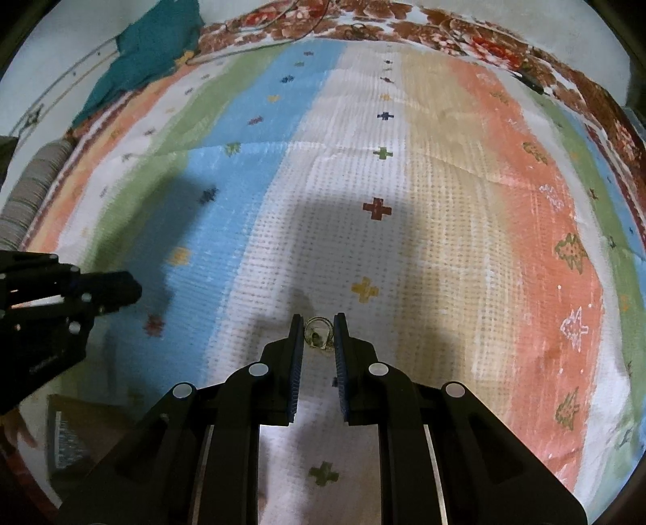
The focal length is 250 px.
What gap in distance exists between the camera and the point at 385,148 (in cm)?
19.4

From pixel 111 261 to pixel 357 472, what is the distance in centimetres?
26.0

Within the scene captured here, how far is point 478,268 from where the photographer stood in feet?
0.473

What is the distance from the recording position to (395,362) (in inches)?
4.98

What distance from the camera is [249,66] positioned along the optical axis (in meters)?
0.327

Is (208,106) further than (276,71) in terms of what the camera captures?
No

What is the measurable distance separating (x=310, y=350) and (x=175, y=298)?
0.105 m

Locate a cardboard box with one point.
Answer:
[80,436]

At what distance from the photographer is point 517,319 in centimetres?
12.8

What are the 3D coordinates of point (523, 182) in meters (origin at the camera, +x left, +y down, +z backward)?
(-0.195, -0.079, -0.172)

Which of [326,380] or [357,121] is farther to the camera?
[357,121]

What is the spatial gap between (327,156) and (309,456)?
21.6 centimetres

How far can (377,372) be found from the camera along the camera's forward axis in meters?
0.074

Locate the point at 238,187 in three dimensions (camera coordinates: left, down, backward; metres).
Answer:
(0.069, -0.064, -0.192)

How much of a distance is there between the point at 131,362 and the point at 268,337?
117mm

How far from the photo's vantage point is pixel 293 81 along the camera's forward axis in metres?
0.277

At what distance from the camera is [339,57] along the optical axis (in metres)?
0.311

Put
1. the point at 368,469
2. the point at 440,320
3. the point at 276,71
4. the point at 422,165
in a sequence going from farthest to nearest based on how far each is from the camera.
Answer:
the point at 276,71
the point at 422,165
the point at 440,320
the point at 368,469
